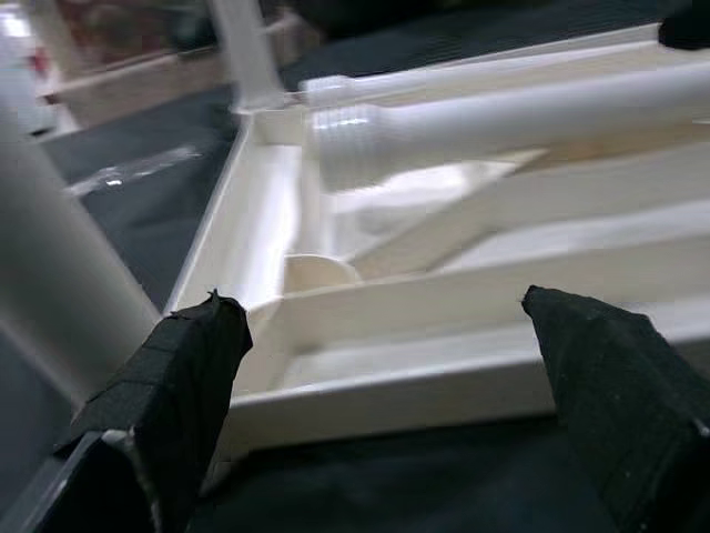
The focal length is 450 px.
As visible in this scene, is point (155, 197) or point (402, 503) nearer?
point (402, 503)

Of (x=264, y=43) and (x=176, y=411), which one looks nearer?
(x=176, y=411)

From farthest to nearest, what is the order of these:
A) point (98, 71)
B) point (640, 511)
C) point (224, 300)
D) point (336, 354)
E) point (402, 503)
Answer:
point (98, 71) > point (336, 354) > point (402, 503) > point (224, 300) > point (640, 511)

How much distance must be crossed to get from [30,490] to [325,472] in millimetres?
125

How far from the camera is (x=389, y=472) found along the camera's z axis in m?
0.161

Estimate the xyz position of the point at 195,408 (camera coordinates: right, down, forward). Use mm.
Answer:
(-27, 23, 74)

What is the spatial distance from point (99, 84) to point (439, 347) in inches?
37.41

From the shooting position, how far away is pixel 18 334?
10.9 centimetres

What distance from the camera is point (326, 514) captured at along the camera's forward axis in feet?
0.507

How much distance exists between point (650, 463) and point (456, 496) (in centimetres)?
10.1

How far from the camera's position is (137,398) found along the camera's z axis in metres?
0.062

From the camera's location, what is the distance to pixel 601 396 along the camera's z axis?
7.5 centimetres

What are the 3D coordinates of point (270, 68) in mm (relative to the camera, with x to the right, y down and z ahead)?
(-76, -171, 390)

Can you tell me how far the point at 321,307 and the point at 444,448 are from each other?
2.82 inches

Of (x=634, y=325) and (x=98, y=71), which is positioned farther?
(x=98, y=71)

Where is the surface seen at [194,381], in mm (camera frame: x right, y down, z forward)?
(-27, 19, 74)

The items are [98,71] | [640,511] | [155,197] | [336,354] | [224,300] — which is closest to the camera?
[640,511]

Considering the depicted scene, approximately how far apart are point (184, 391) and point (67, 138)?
2.173 feet

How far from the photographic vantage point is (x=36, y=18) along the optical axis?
84.2 centimetres

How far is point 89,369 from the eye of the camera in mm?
118

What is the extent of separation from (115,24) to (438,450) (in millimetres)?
1016

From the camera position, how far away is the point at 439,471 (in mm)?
158

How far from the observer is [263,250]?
0.265 metres
